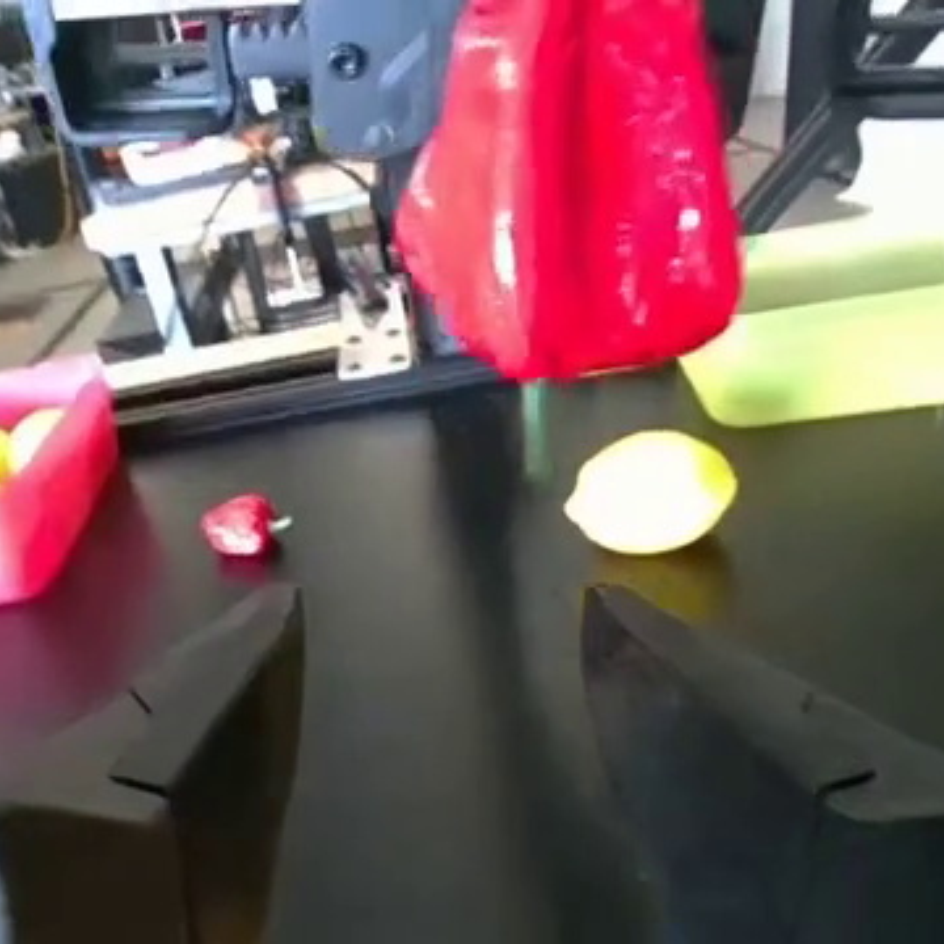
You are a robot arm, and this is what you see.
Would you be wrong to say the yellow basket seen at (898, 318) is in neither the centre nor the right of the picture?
yes
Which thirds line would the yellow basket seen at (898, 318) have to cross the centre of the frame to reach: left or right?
left
